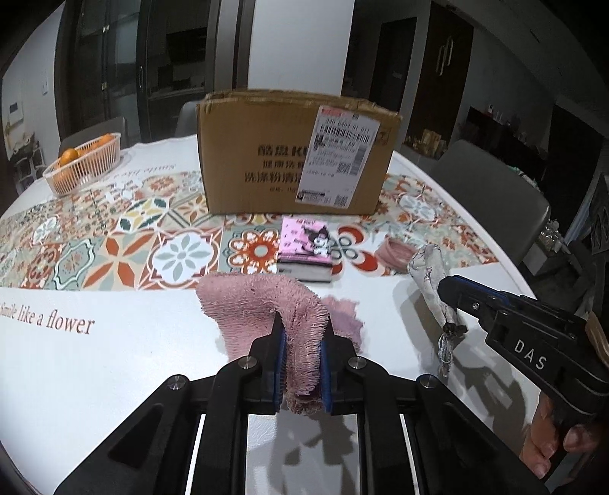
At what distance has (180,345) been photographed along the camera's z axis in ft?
0.533

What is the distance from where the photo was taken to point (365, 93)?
2813mm

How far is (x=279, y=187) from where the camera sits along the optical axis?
271 mm

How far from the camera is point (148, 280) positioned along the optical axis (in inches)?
8.00

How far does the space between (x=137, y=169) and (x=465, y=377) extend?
655mm

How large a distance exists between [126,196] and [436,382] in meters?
0.463

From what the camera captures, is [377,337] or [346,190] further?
[346,190]

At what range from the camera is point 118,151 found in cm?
42.8

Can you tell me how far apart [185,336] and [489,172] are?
2.090 ft

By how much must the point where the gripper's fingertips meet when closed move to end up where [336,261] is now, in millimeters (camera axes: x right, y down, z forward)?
(38, -32, 120)

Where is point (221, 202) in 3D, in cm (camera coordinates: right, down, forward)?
(-10.0, -7.0, 27.6)

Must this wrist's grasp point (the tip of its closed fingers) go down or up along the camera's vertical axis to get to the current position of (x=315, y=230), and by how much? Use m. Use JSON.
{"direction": "up", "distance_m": 0.064}

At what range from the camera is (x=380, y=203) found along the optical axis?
1.175 ft

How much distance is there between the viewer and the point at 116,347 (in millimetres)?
146

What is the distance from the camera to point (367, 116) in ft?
0.704

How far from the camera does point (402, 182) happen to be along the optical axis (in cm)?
44.0

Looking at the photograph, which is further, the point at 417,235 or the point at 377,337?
the point at 417,235

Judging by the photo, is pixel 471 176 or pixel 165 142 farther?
pixel 165 142

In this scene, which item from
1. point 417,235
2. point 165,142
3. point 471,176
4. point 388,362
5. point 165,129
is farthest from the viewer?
point 165,129

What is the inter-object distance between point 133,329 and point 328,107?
286mm

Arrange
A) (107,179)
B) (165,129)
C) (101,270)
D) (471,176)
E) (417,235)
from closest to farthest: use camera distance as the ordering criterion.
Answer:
(101,270) → (417,235) → (107,179) → (471,176) → (165,129)

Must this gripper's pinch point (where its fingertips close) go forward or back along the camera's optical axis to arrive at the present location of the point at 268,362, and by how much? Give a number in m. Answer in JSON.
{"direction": "back", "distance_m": 0.051}

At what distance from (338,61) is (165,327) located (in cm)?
156.4

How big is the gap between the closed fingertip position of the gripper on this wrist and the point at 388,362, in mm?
96

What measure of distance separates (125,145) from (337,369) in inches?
34.43

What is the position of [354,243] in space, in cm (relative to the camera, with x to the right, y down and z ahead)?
(6.3, -1.8, 27.5)

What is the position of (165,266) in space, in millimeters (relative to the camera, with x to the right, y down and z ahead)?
(-145, 8, 219)
